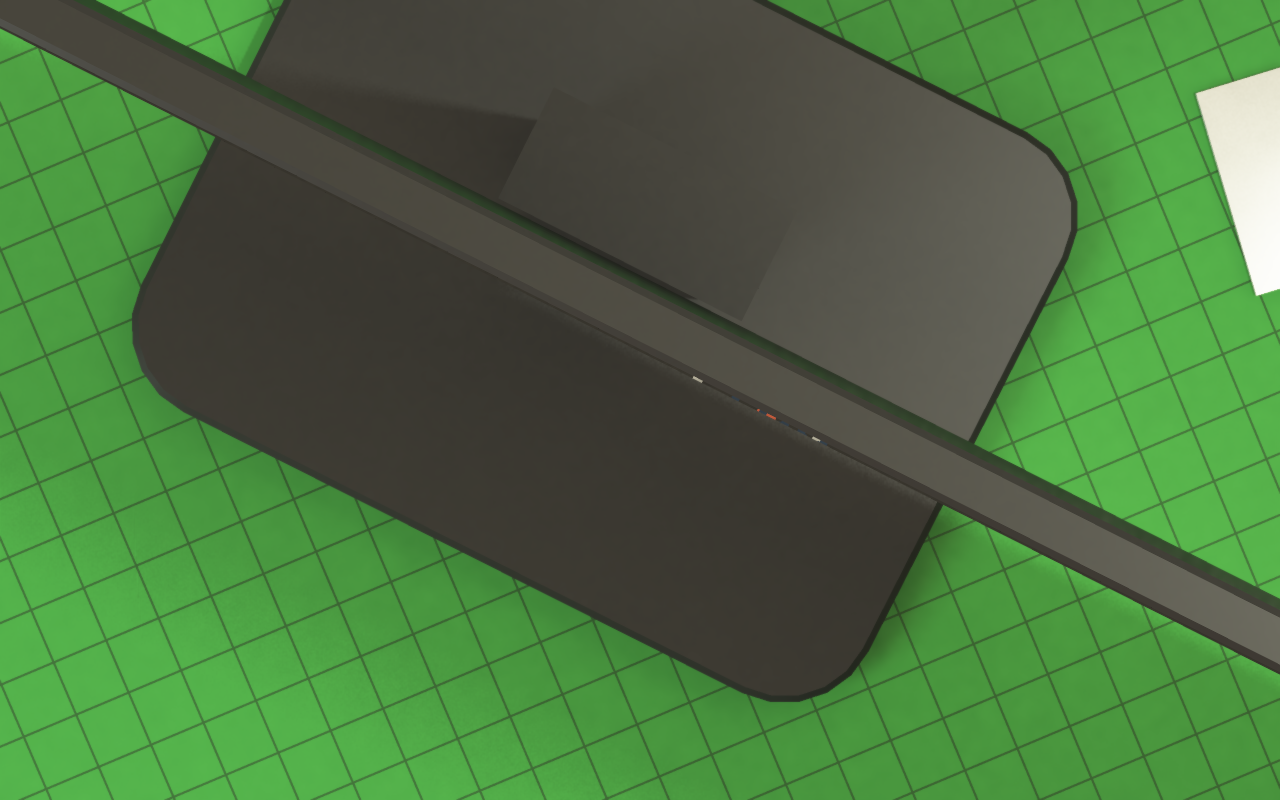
- distance camera to pixel (663, 488): 42.5 inches.
- estimated depth of pixel (205, 407): 42.4 inches.
- real distance pixel (205, 407) to pixel (284, 73): 3.6 inches.
